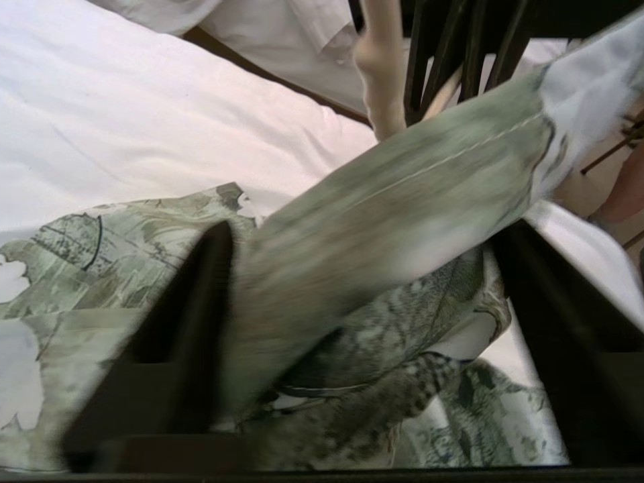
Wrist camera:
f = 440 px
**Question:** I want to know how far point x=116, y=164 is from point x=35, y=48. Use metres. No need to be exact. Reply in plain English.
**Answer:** It's about 0.16 metres.

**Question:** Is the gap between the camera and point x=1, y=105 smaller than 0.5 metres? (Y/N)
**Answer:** Y

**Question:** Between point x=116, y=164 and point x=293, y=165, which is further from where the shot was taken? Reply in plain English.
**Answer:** It's point x=293, y=165.

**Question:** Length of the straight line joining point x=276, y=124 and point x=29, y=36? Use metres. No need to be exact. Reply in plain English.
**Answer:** Looks like 0.25 metres.

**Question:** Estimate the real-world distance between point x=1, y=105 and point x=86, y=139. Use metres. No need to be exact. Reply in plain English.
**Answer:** About 0.08 metres apart.

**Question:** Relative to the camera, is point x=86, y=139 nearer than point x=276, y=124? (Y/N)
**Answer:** Y

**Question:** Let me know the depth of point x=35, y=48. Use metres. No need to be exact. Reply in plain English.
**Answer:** About 0.42 metres.

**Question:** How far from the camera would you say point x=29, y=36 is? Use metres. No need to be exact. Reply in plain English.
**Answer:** Maybe 0.42 metres.

